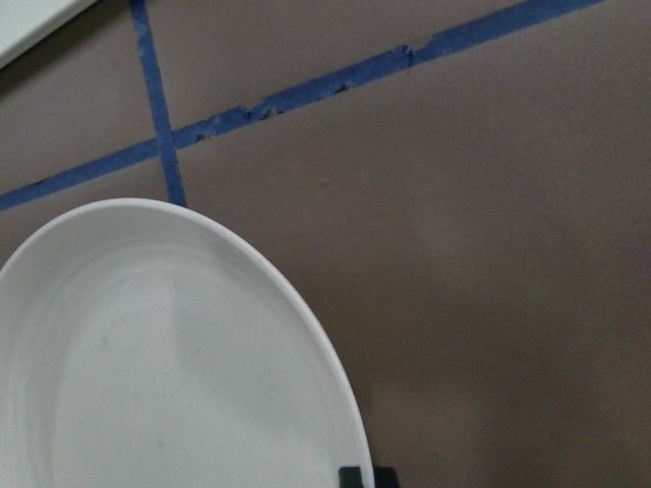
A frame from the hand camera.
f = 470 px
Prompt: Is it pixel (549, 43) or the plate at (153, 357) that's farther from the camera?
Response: plate at (153, 357)

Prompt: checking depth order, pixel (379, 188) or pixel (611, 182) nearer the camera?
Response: pixel (611, 182)

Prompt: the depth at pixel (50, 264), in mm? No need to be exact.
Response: 213

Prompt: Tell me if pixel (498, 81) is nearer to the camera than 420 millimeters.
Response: yep

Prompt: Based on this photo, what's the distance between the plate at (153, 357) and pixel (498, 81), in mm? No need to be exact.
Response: 189

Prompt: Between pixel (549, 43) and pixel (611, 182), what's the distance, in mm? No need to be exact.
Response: 57

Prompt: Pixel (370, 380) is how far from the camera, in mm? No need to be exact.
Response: 207

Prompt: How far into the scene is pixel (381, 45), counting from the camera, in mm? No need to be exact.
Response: 198

